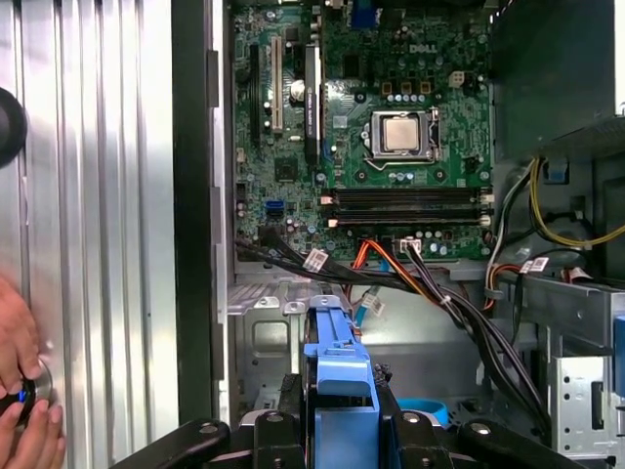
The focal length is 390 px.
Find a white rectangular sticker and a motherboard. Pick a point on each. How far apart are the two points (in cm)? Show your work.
White rectangular sticker: at (317, 258), depth ≈ 29.8 cm
Motherboard: at (363, 106), depth ≈ 36.7 cm
Gap in the image plane ≈ 14.7 cm
Depth gap = 36.7 - 29.8 = 6.9 cm
Straight-line distance = √(gap in the image plane² + depth gap²) = √(14.7² + 6.9²) = 16.2 cm
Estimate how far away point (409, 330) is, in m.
0.387
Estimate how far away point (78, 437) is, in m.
0.384
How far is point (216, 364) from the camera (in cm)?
21.4
